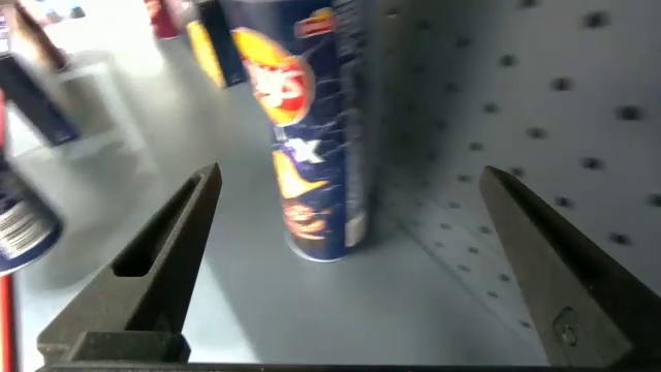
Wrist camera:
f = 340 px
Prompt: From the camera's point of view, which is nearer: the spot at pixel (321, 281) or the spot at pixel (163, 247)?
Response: spot at pixel (163, 247)

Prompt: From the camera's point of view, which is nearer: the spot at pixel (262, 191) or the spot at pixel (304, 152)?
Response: spot at pixel (304, 152)

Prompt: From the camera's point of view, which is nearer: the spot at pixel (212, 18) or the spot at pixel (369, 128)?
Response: spot at pixel (369, 128)

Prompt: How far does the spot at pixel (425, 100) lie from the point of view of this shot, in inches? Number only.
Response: 7.8

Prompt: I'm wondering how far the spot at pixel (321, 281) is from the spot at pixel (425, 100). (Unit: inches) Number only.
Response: 6.0

